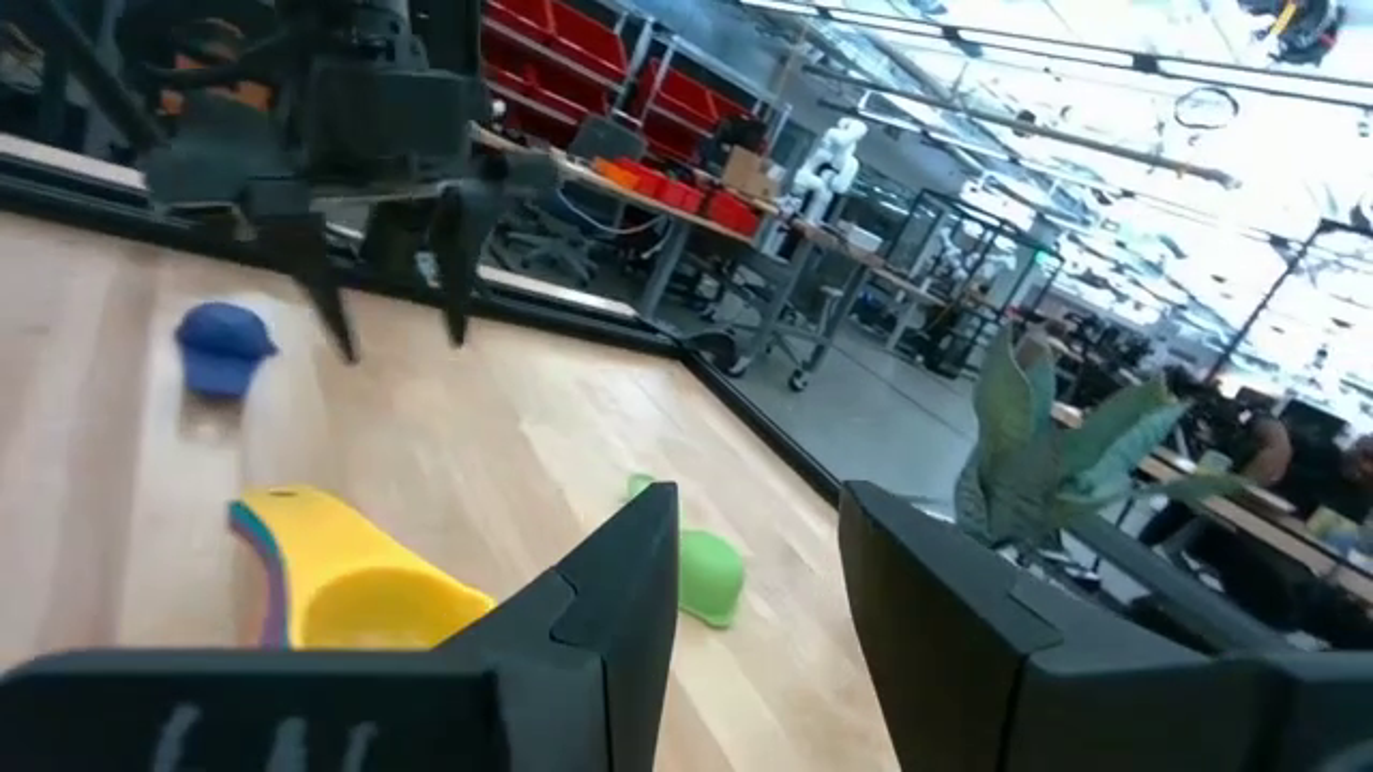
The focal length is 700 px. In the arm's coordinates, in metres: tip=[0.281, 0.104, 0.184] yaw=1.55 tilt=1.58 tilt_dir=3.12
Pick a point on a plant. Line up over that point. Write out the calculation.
Plant: pixel (1073, 432)
Spot straight below the gripper: below the image
Offset right in the image ≈ 0.271 m
Offset up in the image ≈ 0.322 m
Image right, in the arm's axes = (cos(yaw), sin(yaw)) = (cos(1.55), sin(1.55)) = (0.021, 1.000)
Image up, in the arm's axes = (-sin(yaw), cos(yaw)) = (-1.000, 0.021)
Move = offset right × image right + offset up × image up = 0.271 × (0.021, 1.000) + 0.322 × (-1.000, 0.021) = (-0.316, 0.278) m
New position = tip + move = (0.281, 0.104) + (-0.316, 0.278) = (-0.035, 0.382) m
Distance to move = √((-0.316)² + 0.278²) = 0.421 m
Lined up before the move (within 0.02 m)? 0.421 ≥ 0.02, so no
